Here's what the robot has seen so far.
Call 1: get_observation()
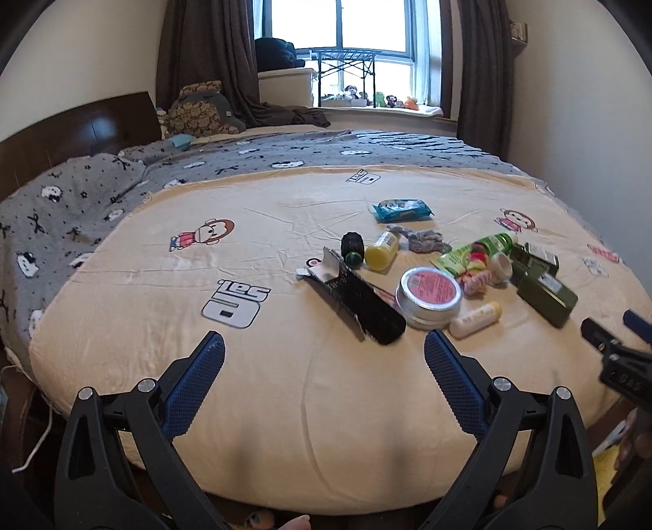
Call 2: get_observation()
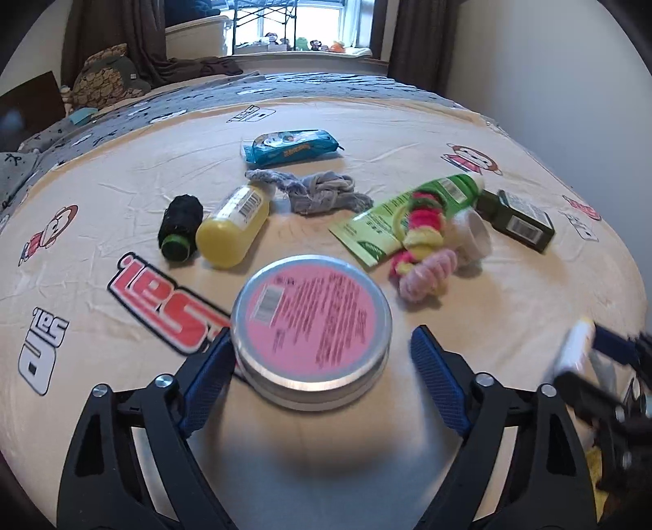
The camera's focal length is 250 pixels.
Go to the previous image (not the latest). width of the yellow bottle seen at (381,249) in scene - 32 millimeters
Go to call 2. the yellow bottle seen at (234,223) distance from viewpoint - 129 millimeters
